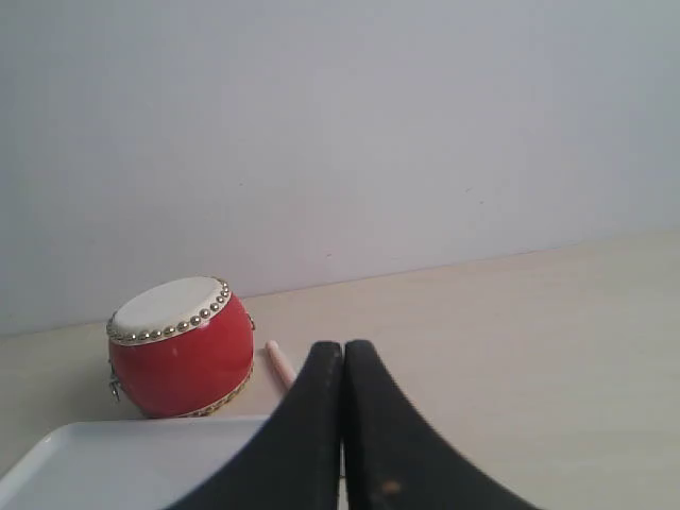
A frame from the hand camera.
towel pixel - Not in this picture
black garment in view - False
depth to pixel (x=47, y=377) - 0.654 m
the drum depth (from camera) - 0.494 m
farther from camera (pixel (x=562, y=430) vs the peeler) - Not in the image
